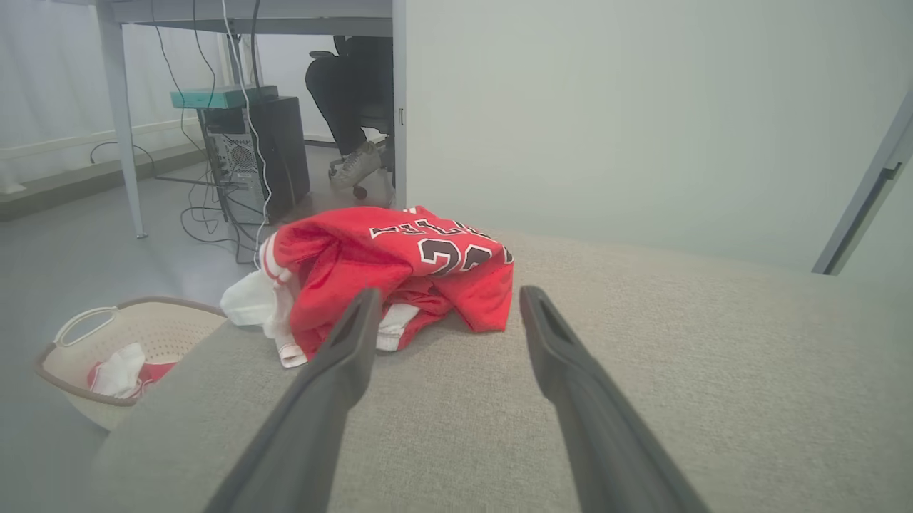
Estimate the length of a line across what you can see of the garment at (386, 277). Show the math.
Actual size ≈ 20.7 cm
Edge pixels: (273, 288), (512, 265)
Apparent size = √((512 - 273)² + (288 - 265)²) = 240 px
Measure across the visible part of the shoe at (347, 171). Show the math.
Actual size ≈ 30.1 cm
Edge pixels: (331, 184), (377, 150)
Apparent size = √((377 - 331)² + (184 - 150)²) = 57 px
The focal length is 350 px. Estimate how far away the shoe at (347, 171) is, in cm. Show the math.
Distance = focal length × actual size / apparent size = 350 × 30.1 / 57 = 184.8 cm
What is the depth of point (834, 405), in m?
0.260
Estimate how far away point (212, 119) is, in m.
1.270
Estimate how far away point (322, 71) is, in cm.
143.2
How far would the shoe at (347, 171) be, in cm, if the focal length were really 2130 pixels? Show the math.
Distance = focal length × actual size / apparent size = 2130 × 30.1 / 57 = 1124.8 cm
